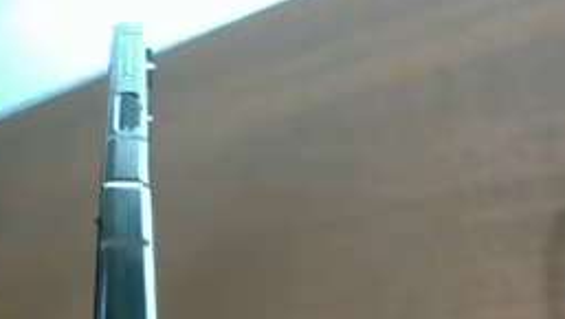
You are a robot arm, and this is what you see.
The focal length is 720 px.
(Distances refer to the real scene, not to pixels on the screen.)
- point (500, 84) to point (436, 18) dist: 0.091 m
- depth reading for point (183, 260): 0.502 m
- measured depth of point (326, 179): 0.490 m
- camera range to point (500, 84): 0.475 m
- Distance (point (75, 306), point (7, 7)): 0.326 m
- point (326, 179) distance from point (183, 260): 0.114 m
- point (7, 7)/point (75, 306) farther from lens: point (7, 7)
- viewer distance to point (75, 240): 0.577 m
